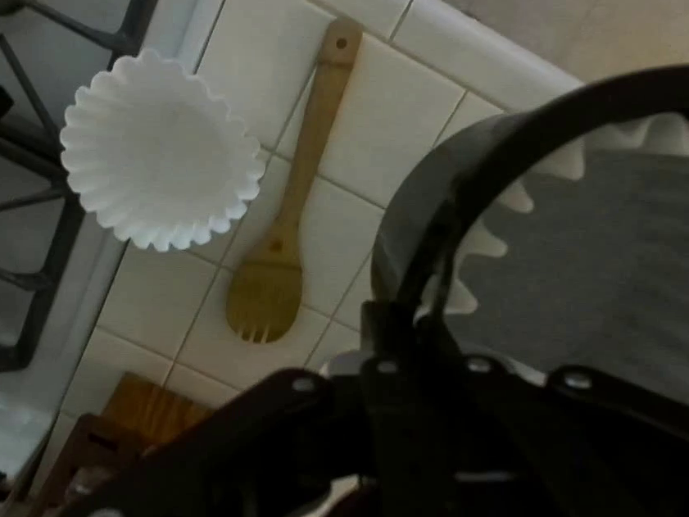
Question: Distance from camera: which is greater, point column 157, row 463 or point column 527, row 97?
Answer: point column 527, row 97

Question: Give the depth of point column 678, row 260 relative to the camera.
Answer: about 195 millimeters

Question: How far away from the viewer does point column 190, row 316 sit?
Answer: about 543 millimeters

